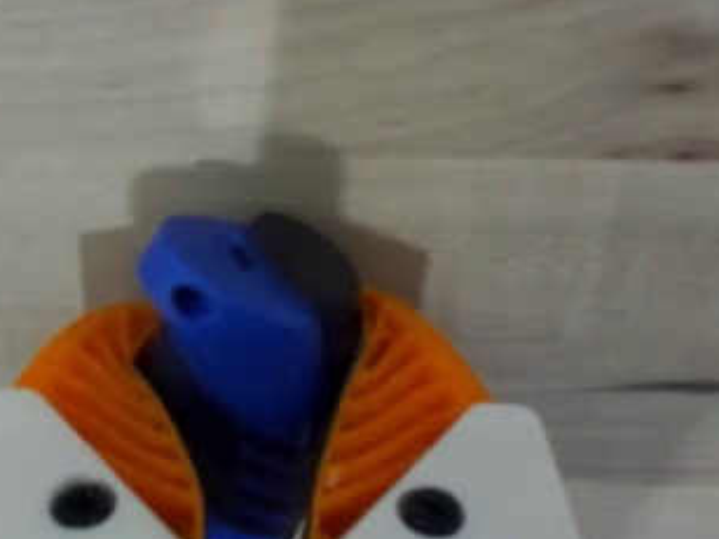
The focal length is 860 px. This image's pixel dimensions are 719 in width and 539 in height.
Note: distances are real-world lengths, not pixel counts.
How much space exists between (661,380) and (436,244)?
7.4 cm

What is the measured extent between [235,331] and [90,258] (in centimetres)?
4.8

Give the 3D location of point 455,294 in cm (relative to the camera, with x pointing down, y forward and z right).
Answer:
(0.6, 21.0, 2.2)

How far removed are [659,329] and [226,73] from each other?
0.401ft

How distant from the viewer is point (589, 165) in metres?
0.19

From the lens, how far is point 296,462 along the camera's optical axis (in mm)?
175

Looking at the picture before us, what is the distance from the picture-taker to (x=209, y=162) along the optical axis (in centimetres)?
18.5

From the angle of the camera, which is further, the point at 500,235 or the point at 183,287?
the point at 500,235

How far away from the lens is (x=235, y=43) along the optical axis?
172 mm

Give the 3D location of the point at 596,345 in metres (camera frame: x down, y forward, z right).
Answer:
(0.019, 0.222, 0.058)

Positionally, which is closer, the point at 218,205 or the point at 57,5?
the point at 57,5

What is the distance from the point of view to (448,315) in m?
0.21

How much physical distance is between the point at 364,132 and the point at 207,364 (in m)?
0.06

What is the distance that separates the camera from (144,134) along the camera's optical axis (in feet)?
0.59

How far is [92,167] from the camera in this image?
0.604ft

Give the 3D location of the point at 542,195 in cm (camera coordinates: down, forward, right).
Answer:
(-1.6, 19.6, 3.9)

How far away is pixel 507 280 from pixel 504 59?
5.4cm

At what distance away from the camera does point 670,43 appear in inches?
7.03

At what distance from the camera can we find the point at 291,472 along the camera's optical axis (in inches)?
6.89

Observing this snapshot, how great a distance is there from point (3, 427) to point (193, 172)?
0.230 feet
